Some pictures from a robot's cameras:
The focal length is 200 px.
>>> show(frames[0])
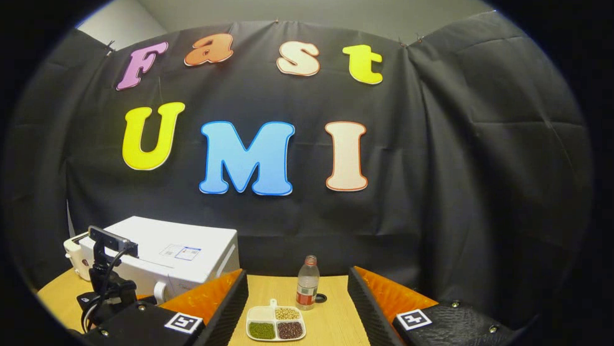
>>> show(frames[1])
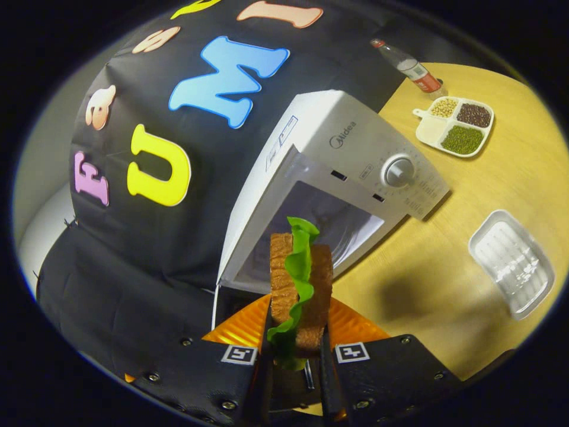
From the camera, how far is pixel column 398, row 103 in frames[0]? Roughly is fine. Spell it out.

eighty-one centimetres

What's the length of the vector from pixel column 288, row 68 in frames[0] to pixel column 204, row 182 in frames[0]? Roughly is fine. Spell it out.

sixty-three centimetres

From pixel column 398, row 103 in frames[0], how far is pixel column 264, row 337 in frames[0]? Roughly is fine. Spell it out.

one hundred ten centimetres

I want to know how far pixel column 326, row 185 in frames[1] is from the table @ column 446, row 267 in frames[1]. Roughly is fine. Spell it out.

twenty-three centimetres

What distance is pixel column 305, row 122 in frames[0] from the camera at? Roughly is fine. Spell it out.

seventy-six centimetres

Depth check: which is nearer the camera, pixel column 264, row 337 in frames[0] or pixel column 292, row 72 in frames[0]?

pixel column 264, row 337 in frames[0]

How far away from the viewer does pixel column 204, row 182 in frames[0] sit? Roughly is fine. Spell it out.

sixty-nine centimetres

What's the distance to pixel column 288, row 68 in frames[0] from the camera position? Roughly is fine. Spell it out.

seventy-five centimetres

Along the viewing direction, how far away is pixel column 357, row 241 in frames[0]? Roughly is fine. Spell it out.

seventy-seven centimetres

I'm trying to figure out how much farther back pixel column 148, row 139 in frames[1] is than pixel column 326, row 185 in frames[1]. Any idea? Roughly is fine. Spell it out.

twenty-eight centimetres

